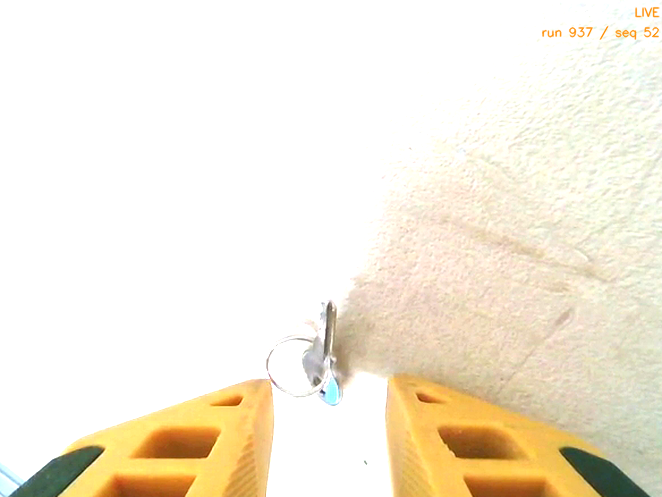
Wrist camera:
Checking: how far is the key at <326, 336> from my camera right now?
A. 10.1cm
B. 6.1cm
A. 10.1cm
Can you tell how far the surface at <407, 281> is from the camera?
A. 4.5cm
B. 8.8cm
B. 8.8cm
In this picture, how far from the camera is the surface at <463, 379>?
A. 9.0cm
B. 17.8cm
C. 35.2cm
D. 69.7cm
A. 9.0cm
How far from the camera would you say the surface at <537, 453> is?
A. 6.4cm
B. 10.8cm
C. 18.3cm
A. 6.4cm
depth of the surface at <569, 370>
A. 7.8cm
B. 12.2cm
A. 7.8cm
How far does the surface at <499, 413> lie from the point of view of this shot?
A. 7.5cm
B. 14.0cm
A. 7.5cm
